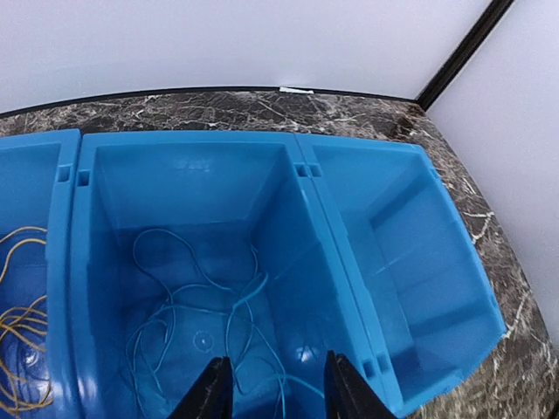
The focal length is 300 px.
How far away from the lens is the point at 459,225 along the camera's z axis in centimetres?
23.7

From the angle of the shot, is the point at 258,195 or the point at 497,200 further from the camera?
the point at 497,200

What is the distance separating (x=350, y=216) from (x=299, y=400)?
0.21m

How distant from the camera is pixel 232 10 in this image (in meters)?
0.33

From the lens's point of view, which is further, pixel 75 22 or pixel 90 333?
pixel 75 22

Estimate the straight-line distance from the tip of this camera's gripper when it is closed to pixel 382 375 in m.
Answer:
0.09

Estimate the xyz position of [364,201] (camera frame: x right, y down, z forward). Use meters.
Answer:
(0.105, -0.011, 0.330)

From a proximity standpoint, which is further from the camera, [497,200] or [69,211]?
[497,200]

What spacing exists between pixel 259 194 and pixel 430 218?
0.17 meters

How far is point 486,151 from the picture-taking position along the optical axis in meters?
0.54

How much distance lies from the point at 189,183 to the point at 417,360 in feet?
0.96

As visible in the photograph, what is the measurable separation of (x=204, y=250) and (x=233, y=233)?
0.03 m

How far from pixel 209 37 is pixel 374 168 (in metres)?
0.28

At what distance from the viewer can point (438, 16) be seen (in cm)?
42.7

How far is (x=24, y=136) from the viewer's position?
143 millimetres

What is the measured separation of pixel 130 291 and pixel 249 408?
138 millimetres

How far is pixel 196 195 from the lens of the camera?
0.793 ft

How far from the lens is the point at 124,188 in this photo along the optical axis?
20.6 centimetres

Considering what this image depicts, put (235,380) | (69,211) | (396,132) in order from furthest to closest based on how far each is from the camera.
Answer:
(396,132) > (235,380) > (69,211)

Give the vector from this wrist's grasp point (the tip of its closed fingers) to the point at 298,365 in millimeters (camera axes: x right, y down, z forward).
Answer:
(18, 64, 117)

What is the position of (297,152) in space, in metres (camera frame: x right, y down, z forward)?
(0.018, -0.042, 0.214)

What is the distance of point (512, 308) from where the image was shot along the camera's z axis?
0.37 metres

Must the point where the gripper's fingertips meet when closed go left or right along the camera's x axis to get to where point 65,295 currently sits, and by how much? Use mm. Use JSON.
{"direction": "left", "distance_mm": 99}

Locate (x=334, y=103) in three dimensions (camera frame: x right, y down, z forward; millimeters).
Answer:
(104, -180, 473)

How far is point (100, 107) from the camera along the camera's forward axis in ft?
1.05

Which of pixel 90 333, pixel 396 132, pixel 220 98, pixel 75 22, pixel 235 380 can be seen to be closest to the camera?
pixel 90 333

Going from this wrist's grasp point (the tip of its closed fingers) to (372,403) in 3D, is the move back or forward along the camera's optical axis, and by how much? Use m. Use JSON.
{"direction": "back", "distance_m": 0.031}
